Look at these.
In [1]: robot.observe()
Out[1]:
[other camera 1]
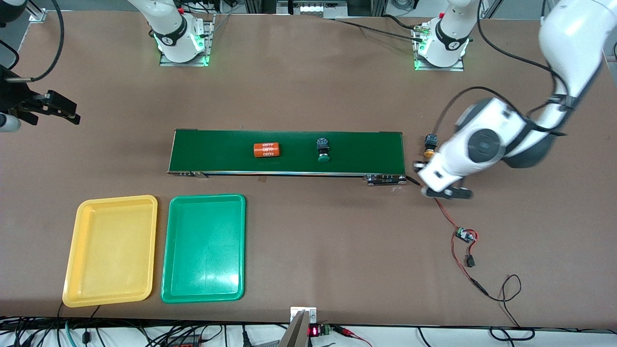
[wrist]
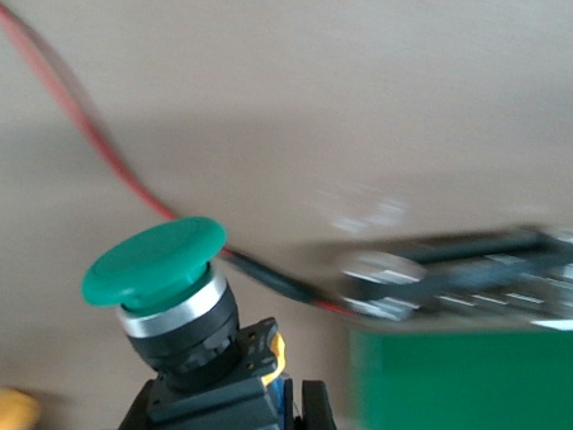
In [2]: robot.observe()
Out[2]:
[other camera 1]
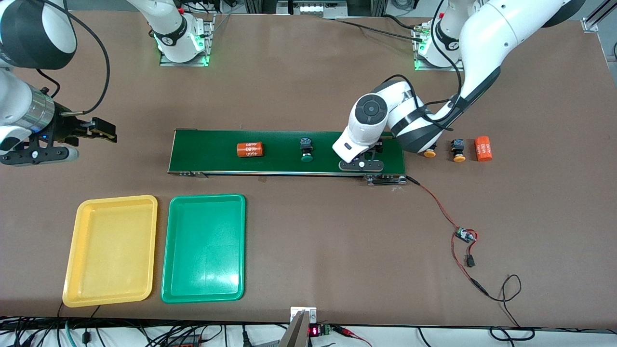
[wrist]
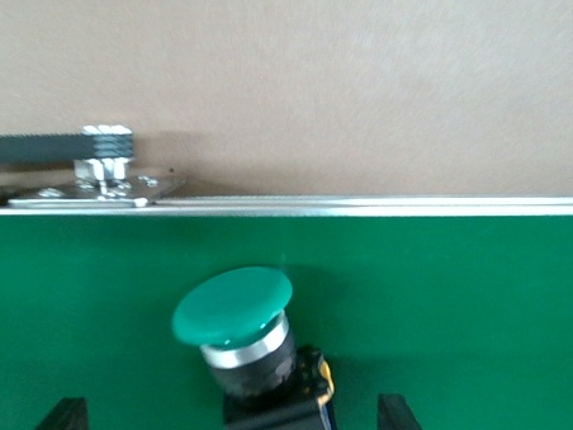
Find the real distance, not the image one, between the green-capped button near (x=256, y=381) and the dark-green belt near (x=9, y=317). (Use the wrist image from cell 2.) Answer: I get 3.7 inches.
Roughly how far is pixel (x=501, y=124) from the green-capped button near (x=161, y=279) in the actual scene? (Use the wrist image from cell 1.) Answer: They're about 8.1 inches apart.
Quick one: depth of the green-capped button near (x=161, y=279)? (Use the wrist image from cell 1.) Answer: Close to 4.5 inches.
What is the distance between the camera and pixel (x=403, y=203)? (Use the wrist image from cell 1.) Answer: I'd say 10.5 inches.
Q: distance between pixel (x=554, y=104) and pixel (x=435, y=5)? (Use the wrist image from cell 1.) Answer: That's roughly 3.1 inches.
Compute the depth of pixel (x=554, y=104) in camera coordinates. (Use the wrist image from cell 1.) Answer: 9.9 inches from the camera.
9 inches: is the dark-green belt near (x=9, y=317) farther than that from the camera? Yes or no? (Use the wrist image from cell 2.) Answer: no
